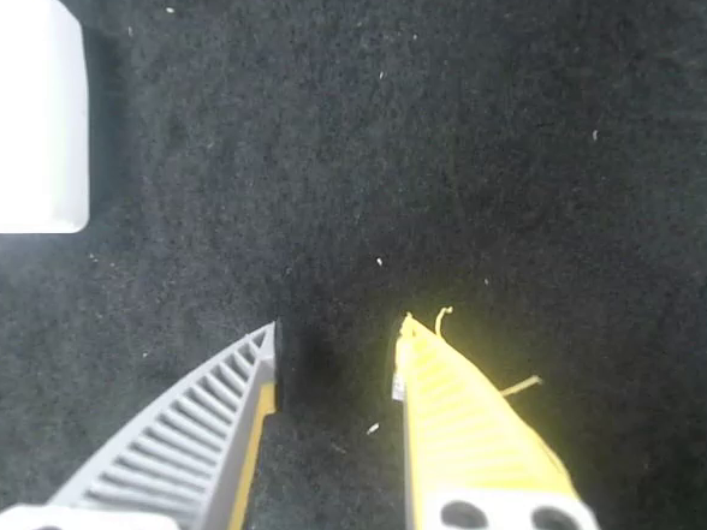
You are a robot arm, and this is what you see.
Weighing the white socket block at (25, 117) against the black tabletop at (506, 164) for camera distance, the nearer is the white socket block.
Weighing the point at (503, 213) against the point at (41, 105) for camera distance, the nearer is the point at (41, 105).
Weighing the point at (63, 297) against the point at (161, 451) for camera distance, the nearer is the point at (161, 451).
